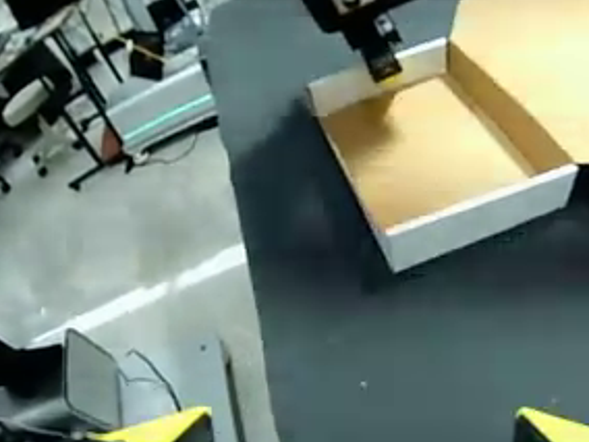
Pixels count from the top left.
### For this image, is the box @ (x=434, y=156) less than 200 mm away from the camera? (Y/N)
N.

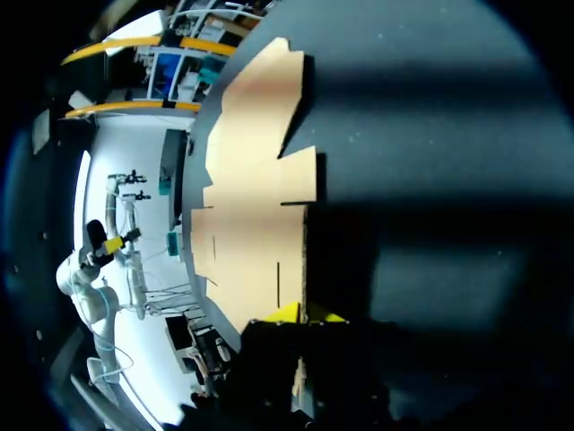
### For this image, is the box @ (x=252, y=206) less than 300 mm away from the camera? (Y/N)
Y.

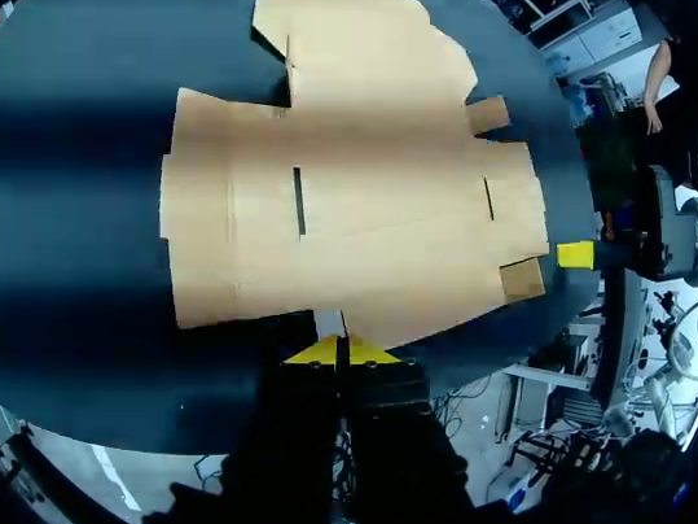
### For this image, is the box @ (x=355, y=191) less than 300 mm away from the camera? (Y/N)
Y.

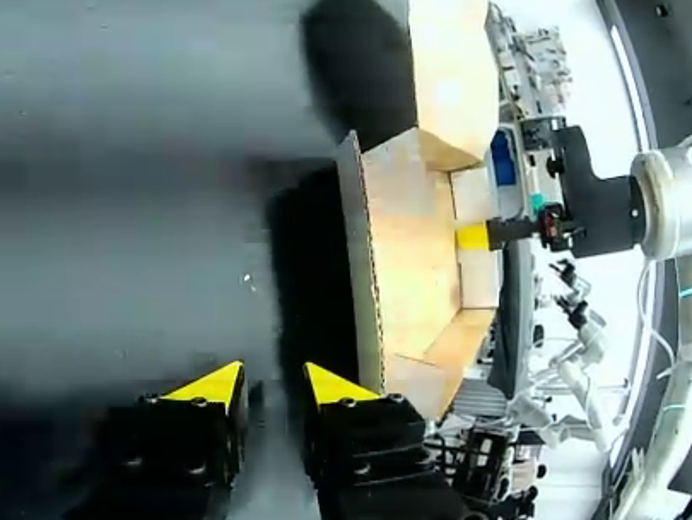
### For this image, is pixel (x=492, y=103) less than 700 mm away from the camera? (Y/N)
Y.

